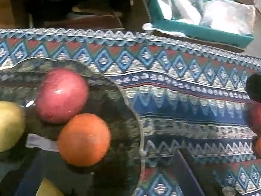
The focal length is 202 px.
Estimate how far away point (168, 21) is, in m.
0.450
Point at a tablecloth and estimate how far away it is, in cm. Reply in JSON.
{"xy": [176, 105], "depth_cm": 29.8}
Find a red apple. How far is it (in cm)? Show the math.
Pixel: (62, 99)
Opposite edges: (49, 123), (73, 71)
Apparent size = sqrt((73 - 49)^2 + (123 - 71)^2) = 57 px
Physical size ≈ 6.9 cm
Distance = focal length * physical size / apparent size = 202 * 6.9 / 57 = 24.5 cm
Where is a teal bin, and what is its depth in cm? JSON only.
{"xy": [196, 29], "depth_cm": 46.8}
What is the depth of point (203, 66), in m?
0.358
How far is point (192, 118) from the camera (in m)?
0.300
